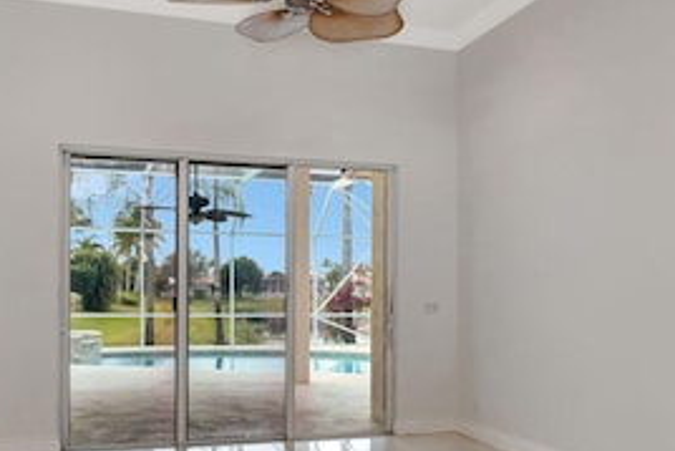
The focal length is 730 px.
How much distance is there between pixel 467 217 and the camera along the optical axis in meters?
6.39

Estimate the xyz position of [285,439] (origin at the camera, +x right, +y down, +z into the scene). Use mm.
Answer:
(-432, 1797, 5941)

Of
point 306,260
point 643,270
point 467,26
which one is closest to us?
point 643,270

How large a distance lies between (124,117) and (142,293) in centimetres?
144

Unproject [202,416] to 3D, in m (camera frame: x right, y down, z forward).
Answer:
(-1.31, 1.87, 6.93)

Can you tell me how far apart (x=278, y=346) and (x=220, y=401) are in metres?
1.46

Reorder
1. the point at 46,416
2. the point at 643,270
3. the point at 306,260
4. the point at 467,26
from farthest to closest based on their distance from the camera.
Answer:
the point at 306,260 → the point at 467,26 → the point at 46,416 → the point at 643,270

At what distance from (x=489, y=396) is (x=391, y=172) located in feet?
6.85

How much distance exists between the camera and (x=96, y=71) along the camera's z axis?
5.73 m

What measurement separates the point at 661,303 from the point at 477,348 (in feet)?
7.12

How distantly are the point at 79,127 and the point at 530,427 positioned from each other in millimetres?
4077

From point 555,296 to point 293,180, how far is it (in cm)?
231

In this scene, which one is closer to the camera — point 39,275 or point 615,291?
point 615,291

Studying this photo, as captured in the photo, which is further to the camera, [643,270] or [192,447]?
[192,447]

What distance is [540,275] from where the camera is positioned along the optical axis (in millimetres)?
5315

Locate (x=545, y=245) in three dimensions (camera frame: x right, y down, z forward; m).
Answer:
(1.49, 0.17, 5.28)

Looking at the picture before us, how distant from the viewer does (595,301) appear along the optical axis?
471 centimetres

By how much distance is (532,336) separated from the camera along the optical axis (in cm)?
536

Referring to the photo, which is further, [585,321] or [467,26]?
[467,26]

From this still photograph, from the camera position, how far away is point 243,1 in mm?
3748

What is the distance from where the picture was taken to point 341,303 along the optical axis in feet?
32.4

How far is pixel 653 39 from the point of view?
4361 mm

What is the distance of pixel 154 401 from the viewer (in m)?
7.21
